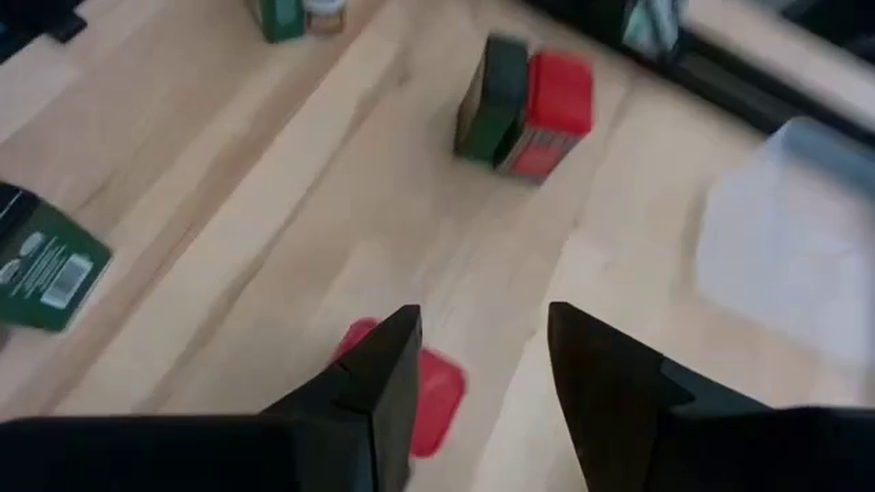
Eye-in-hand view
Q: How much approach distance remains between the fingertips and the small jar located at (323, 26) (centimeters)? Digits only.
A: 31.2
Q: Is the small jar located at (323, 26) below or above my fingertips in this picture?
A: above
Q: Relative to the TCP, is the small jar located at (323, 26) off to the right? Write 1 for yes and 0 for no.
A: 0
